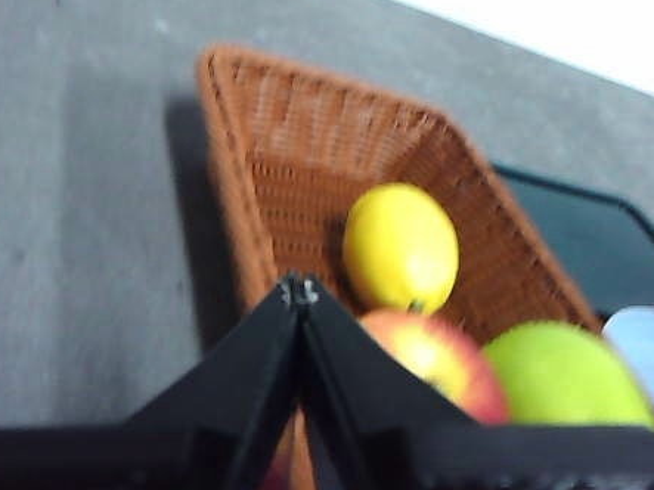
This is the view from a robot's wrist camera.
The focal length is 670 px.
Operator: As seen from the camera, a string stretched from the gripper to the lemon near (400, 242) would run in which direction, left or right?
Robot: right
Operator: From the camera's view, which of the two is not the rightmost: the green apple near (561, 375) or the lemon near (400, 242)?
Robot: the lemon
Operator: After mirroring the image left-to-right, is the green apple near (561, 375) on the right or left side?
Robot: left
Operator: Reading the photo left to right like a line of English text, do you come to the red apple near (427, 344) after or before the photo's centre?
Robot: after
